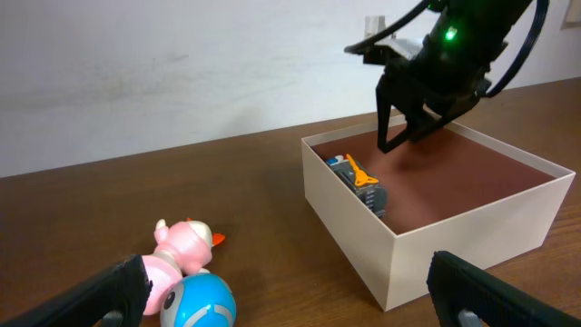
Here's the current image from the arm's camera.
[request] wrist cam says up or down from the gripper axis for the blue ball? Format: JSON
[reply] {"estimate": "down"}
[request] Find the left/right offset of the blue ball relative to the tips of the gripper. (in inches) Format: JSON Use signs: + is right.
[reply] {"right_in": -2.7}
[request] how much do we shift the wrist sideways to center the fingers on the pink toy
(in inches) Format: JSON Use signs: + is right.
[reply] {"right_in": -4.3}
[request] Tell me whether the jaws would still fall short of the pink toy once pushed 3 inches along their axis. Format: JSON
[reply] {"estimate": true}
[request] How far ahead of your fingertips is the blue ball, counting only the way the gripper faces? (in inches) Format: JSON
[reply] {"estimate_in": 3.2}
